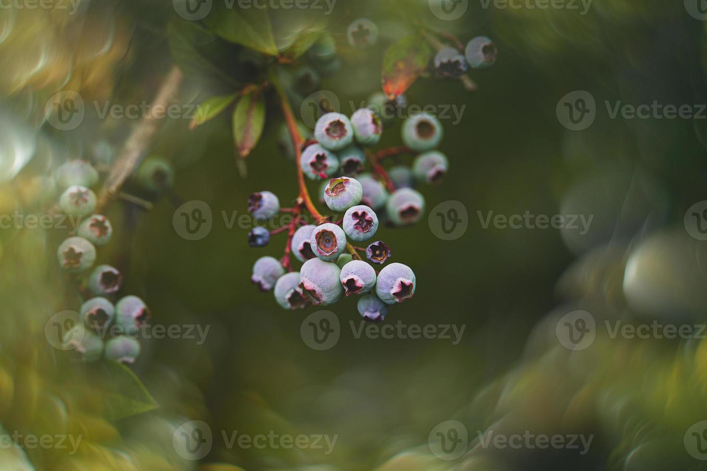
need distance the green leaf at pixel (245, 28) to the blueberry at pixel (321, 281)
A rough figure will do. approx. 3 inches
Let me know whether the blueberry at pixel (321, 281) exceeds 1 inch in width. nope
